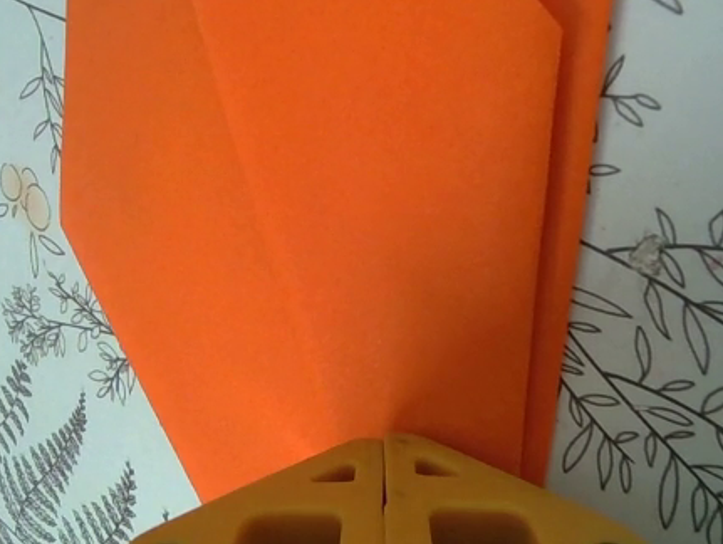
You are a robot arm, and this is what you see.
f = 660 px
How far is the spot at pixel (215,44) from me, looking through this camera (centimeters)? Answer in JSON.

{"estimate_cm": 9.5}

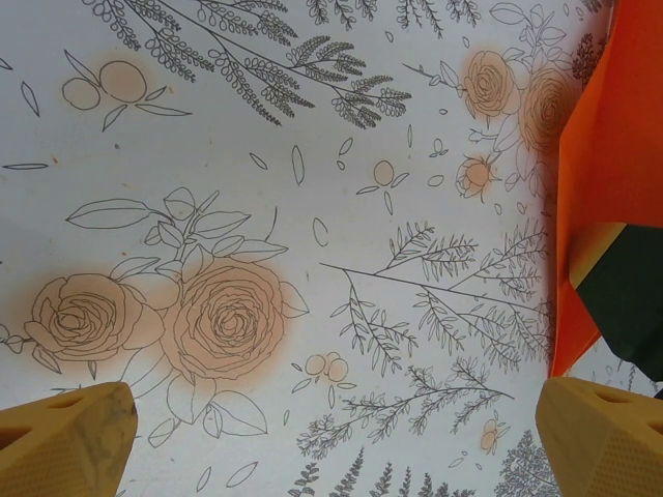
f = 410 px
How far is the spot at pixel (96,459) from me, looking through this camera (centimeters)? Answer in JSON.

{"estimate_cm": 8.1}

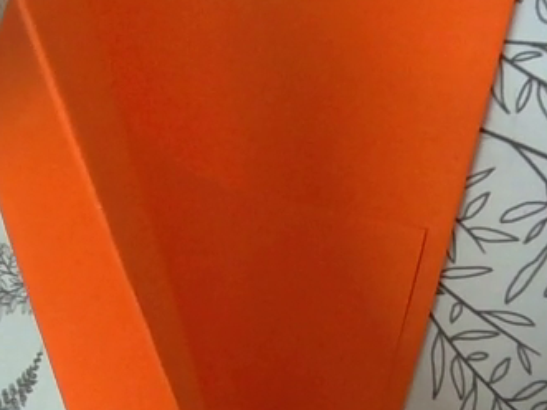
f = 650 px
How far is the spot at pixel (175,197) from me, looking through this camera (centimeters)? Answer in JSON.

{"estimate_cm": 10.5}

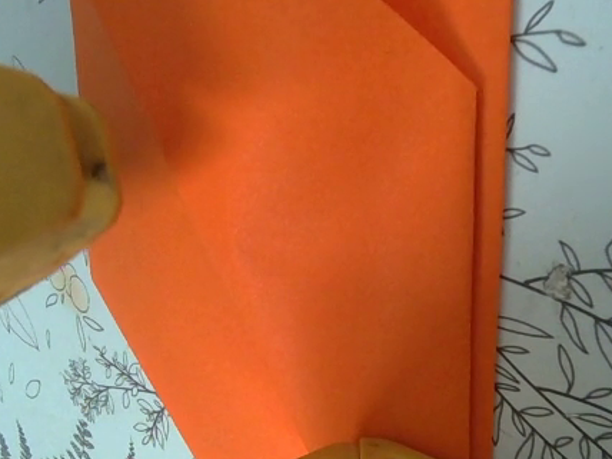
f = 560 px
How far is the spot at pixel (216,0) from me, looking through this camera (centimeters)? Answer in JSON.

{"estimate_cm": 8.7}

